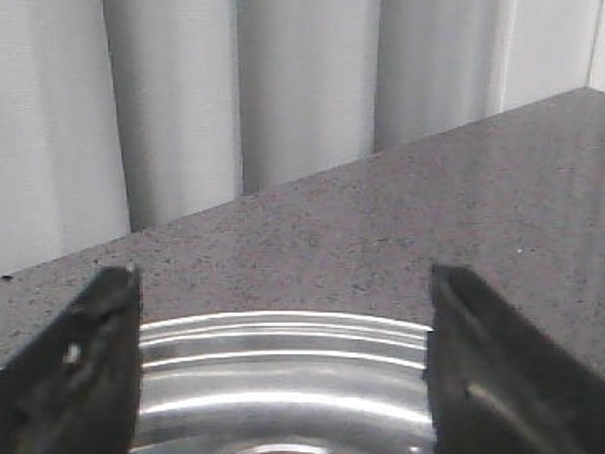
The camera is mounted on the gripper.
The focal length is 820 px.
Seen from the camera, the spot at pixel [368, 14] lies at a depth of twenty-three inches.
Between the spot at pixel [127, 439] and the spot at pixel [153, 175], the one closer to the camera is the spot at pixel [127, 439].
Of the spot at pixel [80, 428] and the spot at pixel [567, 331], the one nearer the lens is the spot at pixel [80, 428].
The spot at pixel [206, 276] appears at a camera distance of nineteen inches.
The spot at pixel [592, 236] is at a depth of twenty-one inches.
